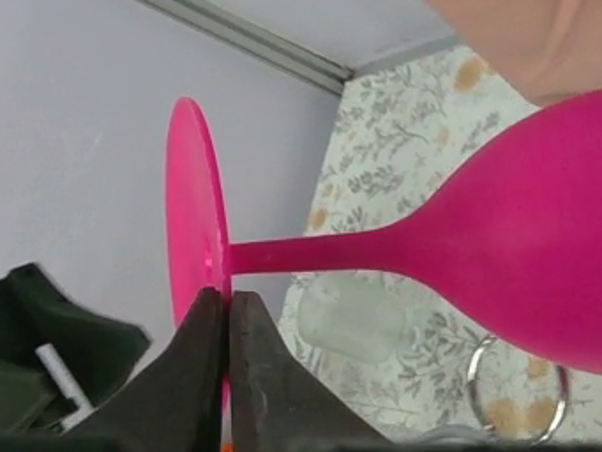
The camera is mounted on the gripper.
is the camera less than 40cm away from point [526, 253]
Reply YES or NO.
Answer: YES.
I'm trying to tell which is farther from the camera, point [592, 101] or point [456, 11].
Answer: point [456, 11]
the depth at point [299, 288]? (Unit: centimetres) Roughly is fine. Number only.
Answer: 93
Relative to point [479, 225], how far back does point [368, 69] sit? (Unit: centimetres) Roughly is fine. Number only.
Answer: 78
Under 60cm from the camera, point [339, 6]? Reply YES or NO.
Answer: NO.
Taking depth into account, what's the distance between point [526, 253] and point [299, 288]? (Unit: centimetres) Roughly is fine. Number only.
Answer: 75
